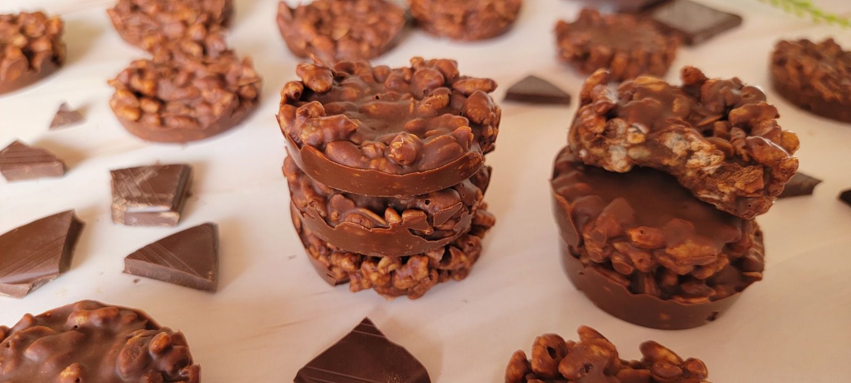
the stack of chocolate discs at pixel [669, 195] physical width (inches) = 2.4
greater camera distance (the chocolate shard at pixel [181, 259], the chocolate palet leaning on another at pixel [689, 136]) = chocolate shard
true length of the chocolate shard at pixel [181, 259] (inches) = 1.2
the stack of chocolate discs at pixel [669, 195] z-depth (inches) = 8.7
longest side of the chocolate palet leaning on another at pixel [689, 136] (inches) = 2.5
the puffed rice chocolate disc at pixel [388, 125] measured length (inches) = 2.3
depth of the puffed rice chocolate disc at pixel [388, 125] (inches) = 8.5
